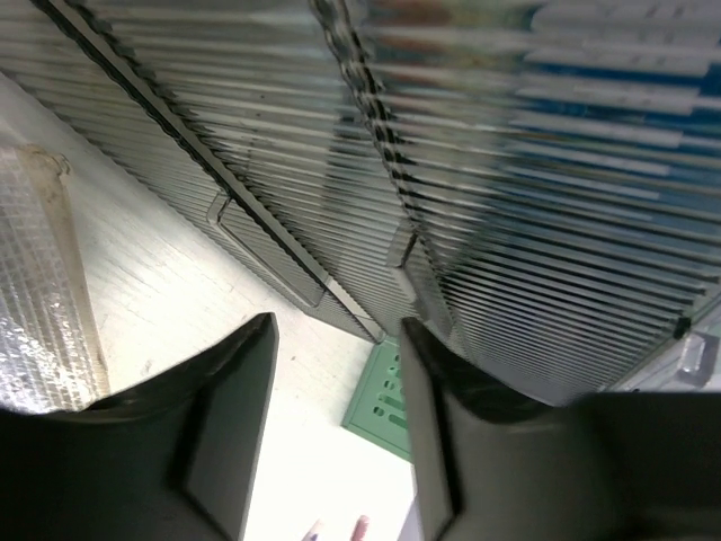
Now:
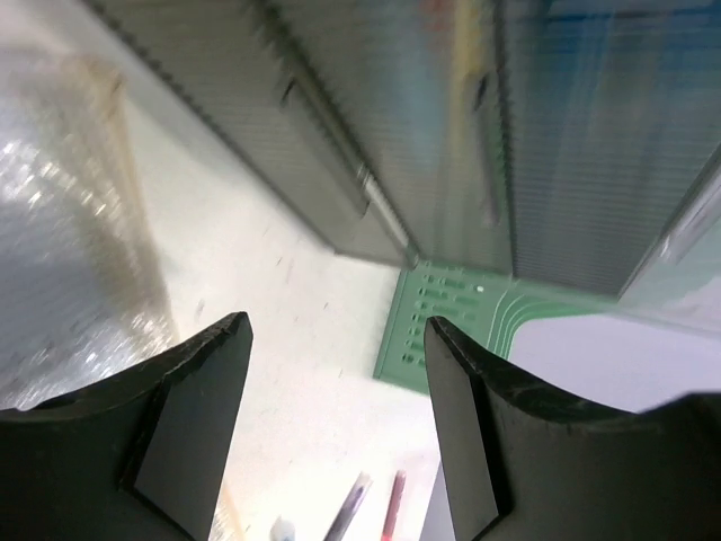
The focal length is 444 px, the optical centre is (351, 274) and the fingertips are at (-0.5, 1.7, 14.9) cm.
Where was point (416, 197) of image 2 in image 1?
[374, 293]
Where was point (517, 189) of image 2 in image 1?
[458, 309]
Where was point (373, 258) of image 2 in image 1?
[340, 328]
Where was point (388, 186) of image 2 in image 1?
[343, 283]
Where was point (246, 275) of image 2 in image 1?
[201, 334]
